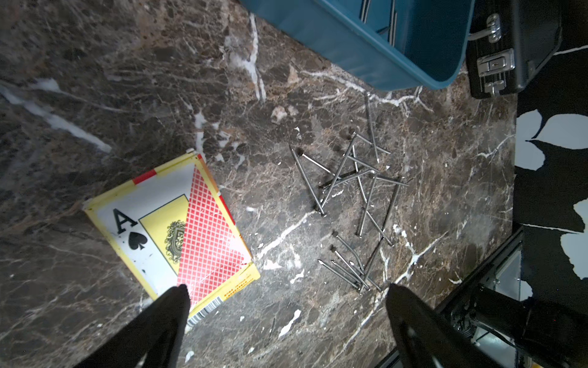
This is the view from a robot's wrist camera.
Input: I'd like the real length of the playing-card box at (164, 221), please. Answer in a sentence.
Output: The maximum extent of the playing-card box at (164, 221) is roughly 101 mm.
